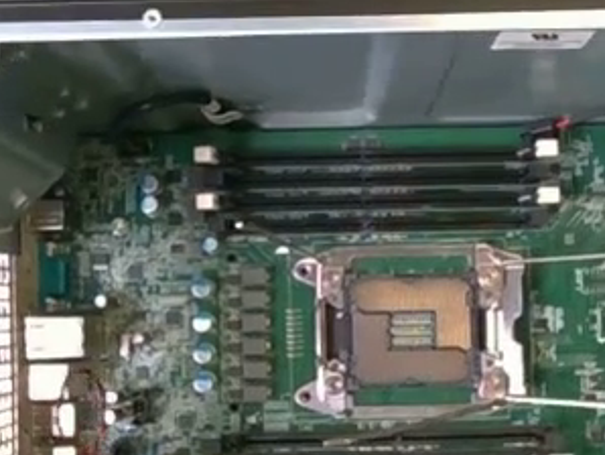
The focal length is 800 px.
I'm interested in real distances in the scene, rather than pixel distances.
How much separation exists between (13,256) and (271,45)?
0.150 m

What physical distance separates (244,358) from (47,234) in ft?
0.336

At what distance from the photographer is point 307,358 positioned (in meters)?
0.356

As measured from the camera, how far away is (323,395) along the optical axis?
13.77 inches

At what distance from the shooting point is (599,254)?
1.162 ft

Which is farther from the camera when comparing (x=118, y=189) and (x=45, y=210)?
(x=118, y=189)

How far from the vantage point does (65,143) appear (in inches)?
12.60

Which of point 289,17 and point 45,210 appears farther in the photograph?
point 45,210

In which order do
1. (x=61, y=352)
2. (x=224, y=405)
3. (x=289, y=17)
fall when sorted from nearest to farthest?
(x=289, y=17)
(x=61, y=352)
(x=224, y=405)

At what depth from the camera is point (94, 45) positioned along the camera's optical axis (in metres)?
0.257

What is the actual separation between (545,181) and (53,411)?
23.5cm

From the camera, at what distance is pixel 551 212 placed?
347 mm

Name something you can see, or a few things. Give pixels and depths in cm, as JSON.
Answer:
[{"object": "CPU socket", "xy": [405, 321], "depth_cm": 35.4}]

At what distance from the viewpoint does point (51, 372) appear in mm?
331

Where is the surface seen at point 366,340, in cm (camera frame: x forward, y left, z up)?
(35.3, -2.9, -5.1)

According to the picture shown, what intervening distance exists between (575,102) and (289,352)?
0.162 meters

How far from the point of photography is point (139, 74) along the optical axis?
0.288m

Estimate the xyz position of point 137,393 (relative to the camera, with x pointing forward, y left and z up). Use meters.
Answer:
(0.349, 0.072, -0.073)
